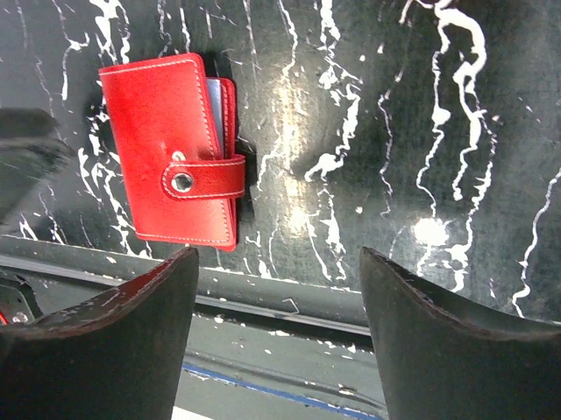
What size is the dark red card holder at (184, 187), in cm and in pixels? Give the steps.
Real span ≈ 10.4 cm
Edge pixels: (163, 58), (194, 244)
Apparent span = √((194 − 163)² + (244 − 58)²) = 189 px
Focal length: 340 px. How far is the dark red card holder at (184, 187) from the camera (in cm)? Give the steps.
Distance = focal length × real span ÷ apparent span = 340 × 10.4 ÷ 189 = 18.7 cm
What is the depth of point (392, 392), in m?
0.107
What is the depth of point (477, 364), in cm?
6.1
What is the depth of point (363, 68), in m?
0.155
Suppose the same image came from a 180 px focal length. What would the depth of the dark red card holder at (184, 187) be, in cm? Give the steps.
Distance = focal length × real span ÷ apparent span = 180 × 10.4 ÷ 189 = 9.9 cm
